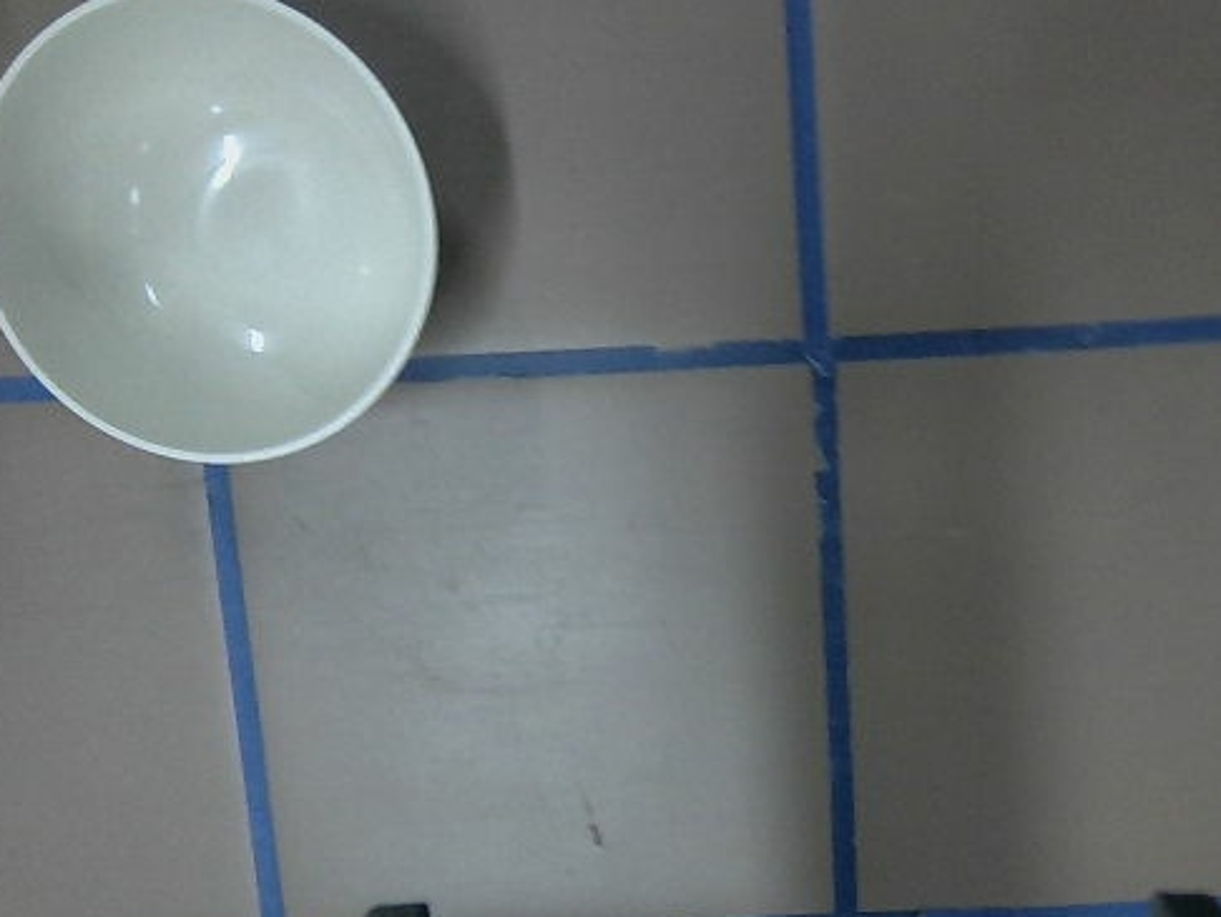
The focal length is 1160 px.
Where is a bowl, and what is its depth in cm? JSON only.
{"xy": [204, 219], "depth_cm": 44.1}
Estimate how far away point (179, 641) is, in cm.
47.2
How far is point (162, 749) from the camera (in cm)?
48.0
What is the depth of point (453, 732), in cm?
48.0
